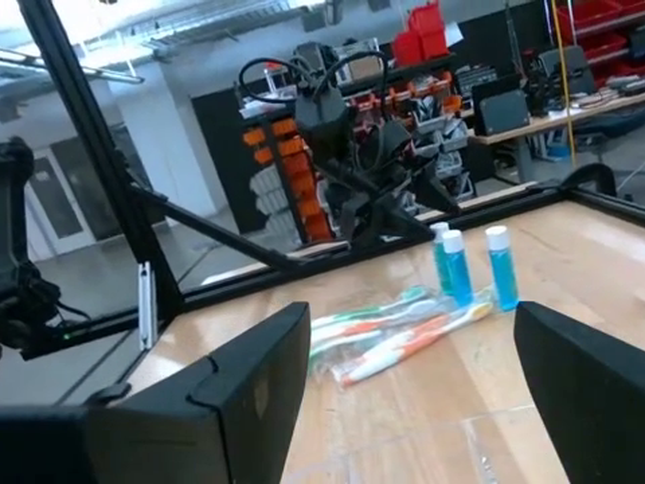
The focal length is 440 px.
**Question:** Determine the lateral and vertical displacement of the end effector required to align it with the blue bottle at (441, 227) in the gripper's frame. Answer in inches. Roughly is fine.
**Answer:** 3 inches to the right, 4 inches down.

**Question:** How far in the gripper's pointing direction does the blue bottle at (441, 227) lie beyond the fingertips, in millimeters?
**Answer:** 385 millimeters.

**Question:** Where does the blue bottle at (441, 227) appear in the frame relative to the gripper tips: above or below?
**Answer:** Above.

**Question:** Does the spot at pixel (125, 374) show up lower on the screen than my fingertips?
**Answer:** Yes.

